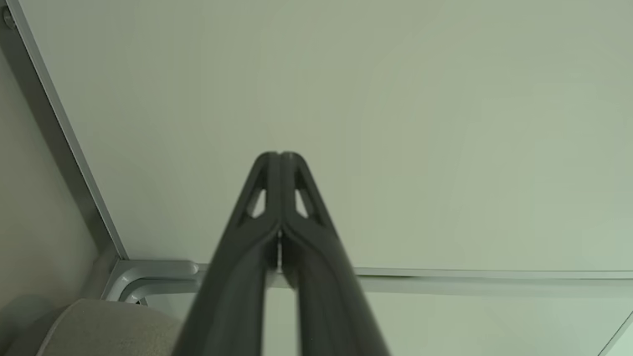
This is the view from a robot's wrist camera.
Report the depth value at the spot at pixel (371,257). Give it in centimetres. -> approximately 87.3 centimetres
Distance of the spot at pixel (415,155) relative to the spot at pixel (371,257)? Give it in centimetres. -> approximately 27.1 centimetres
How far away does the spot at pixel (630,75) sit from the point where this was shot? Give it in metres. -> approximately 0.591 metres
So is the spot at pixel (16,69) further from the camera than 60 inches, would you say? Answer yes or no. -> no
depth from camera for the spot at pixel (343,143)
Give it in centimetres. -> approximately 68.9 centimetres
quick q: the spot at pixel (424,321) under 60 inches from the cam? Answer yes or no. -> yes
